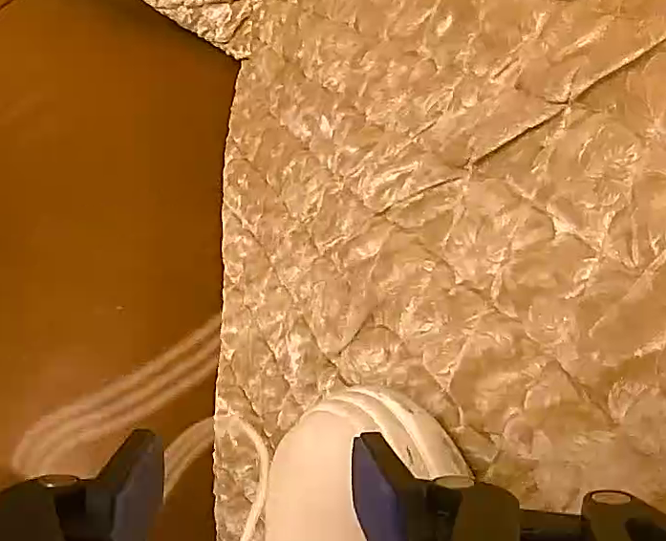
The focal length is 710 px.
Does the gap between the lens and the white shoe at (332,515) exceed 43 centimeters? no
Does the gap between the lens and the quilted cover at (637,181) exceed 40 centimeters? no
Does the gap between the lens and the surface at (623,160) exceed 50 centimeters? no
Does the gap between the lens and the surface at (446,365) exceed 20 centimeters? yes
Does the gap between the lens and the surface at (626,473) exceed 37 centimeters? no
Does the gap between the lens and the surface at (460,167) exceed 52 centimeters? no
